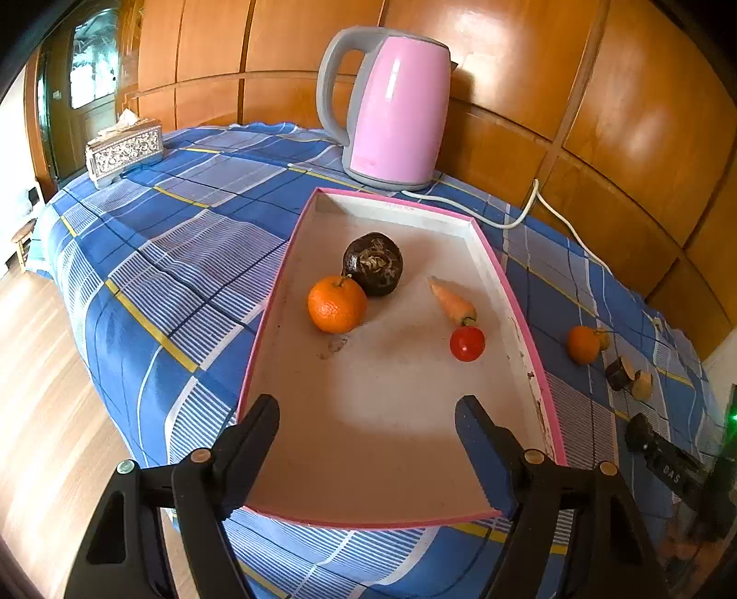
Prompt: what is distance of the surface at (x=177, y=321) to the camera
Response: 17.8 centimetres

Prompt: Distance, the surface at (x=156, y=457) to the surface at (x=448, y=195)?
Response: 48.9 centimetres

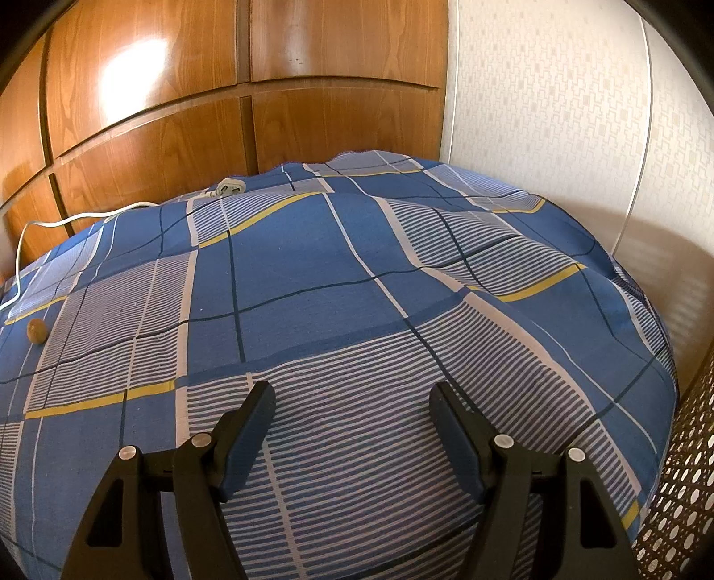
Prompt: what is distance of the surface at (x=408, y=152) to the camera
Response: 48.8 centimetres

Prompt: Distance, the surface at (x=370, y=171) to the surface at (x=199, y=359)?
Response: 37.1 centimetres

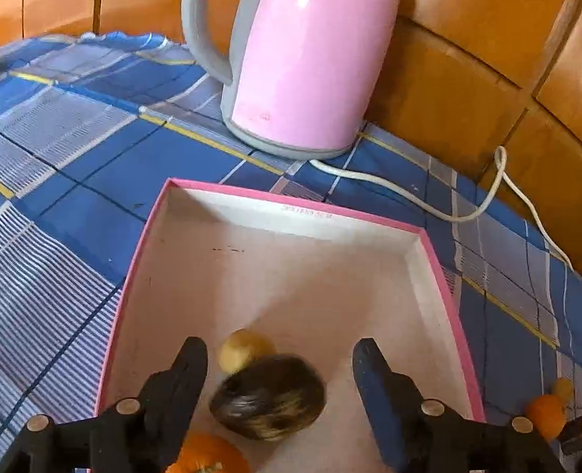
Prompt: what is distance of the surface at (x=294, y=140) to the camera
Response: 28.1 centimetres

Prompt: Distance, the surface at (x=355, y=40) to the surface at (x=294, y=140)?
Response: 10.6 centimetres

